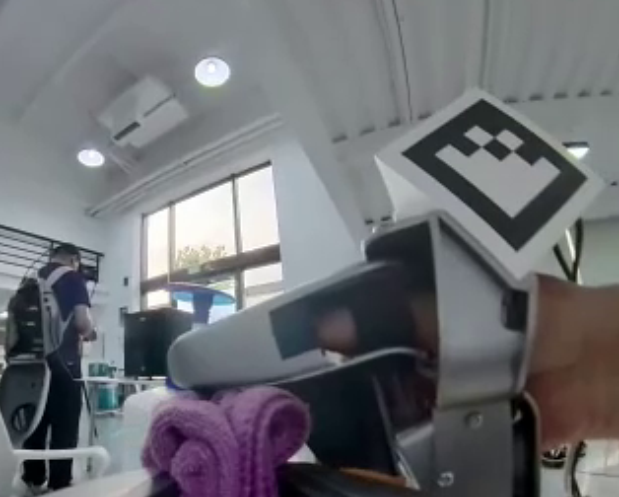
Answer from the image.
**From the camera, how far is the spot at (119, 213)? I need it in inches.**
234.2

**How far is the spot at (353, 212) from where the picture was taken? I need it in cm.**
361.0

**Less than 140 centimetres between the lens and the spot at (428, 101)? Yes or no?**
No.

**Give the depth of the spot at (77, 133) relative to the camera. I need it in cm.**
462.7

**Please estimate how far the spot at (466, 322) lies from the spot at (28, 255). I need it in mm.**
6533

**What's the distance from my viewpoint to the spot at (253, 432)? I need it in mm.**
73

